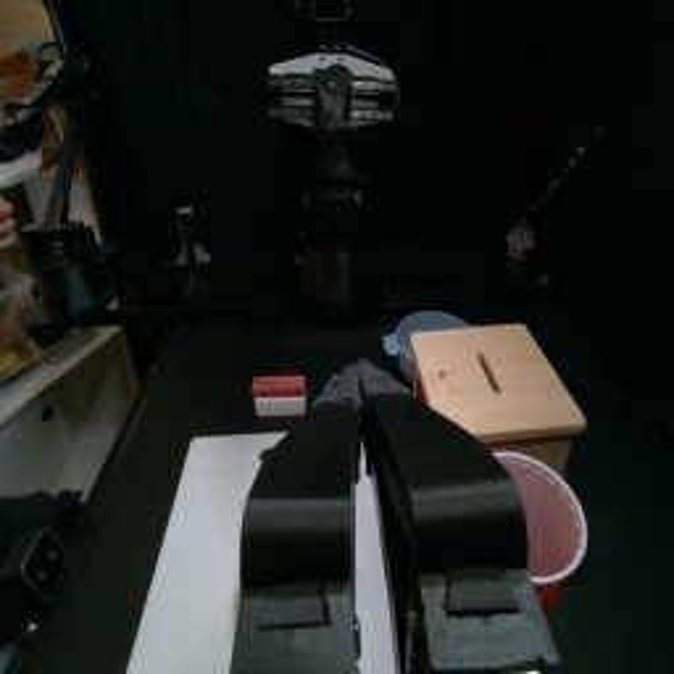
Query: I'd like to know how much farther the surface at x=238, y=488 is than the surface at x=177, y=604 from where the camera is. Report lengths in inches.
Result: 4 inches
Query: Distance from camera: which is greater, the surface at x=635, y=643 or the surface at x=588, y=501?
Result: The surface at x=588, y=501
Query: How far off is the surface at x=583, y=485 from whoever took this picture? Report lengths in inches.
Result: 20 inches
Query: Camera distance of the surface at x=225, y=433? Report lengths in inches.
Result: 23 inches
Query: Kindly provide the distance between the surface at x=238, y=488 and the surface at x=588, y=501. Report lengths in inches.
Result: 16 inches
Query: I want to know how far the surface at x=554, y=427 is from the camera. Report lengths in inches.
Result: 16 inches
